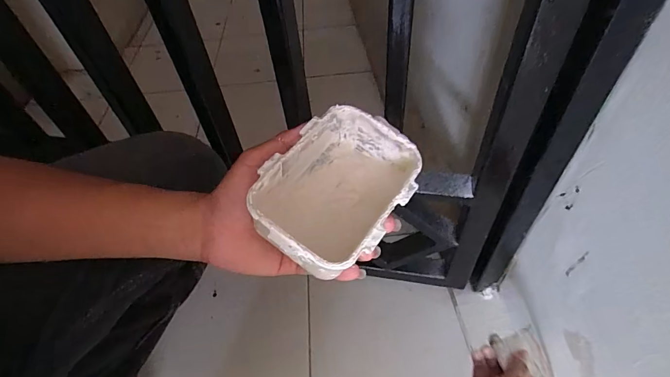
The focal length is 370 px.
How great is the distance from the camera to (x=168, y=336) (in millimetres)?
673

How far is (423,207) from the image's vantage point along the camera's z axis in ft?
1.69

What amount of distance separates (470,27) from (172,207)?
68.8 centimetres

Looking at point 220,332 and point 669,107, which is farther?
point 220,332

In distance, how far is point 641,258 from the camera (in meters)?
0.45

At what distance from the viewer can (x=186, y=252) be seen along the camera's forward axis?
0.31 meters

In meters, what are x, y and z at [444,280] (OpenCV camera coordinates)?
(0.189, 0.159, 0.644)

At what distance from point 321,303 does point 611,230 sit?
0.47m

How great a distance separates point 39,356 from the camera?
13.11 inches

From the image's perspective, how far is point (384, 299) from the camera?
0.69 metres

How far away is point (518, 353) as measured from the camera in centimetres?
45.2

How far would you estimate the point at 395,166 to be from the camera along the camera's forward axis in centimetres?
35.2

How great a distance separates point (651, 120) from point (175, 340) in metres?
0.74

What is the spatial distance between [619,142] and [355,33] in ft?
4.40

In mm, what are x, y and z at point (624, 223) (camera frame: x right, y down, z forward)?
(344, 41, 445)

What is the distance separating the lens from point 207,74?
18.70 inches

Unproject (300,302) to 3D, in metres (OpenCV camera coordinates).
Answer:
(-0.065, 0.213, 0.700)

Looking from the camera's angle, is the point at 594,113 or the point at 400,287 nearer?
the point at 594,113

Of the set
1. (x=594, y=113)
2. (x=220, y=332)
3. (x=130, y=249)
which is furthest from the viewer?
(x=220, y=332)

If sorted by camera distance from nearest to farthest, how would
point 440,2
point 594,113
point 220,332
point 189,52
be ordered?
1. point 594,113
2. point 189,52
3. point 220,332
4. point 440,2

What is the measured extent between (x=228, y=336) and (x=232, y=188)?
469 mm

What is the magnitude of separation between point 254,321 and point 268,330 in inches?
1.25

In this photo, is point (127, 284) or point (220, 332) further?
point (220, 332)
